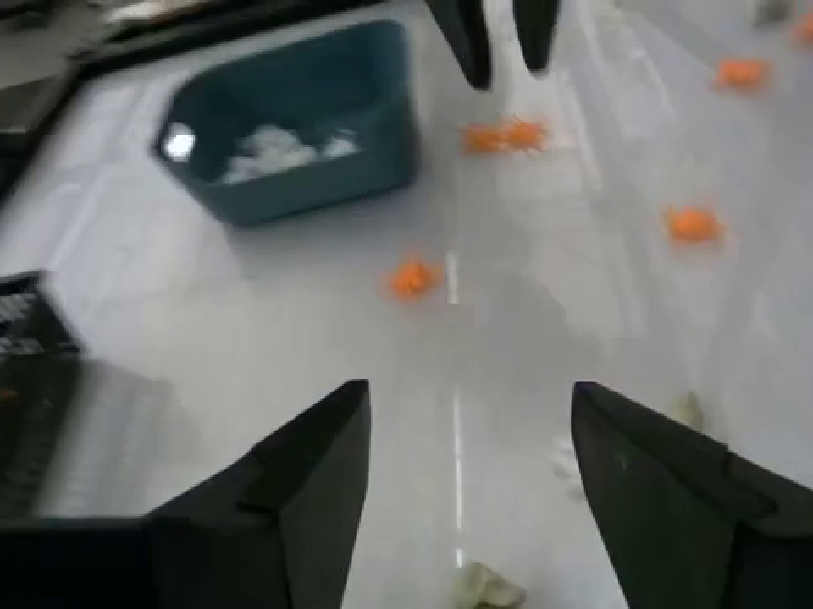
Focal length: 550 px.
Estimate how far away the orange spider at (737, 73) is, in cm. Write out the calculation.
Actual size ≈ 2.6 cm
Endpoints: (717, 71), (765, 77)
Size in the image = √((765 - 717)² + (77 - 71)²) = 48 px
Distance from the camera = focal length × actual size / size in the image = 550 × 2.6 / 48 = 29.8 cm
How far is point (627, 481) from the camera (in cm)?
8.2
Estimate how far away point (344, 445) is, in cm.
8.2
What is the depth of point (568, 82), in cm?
35.0
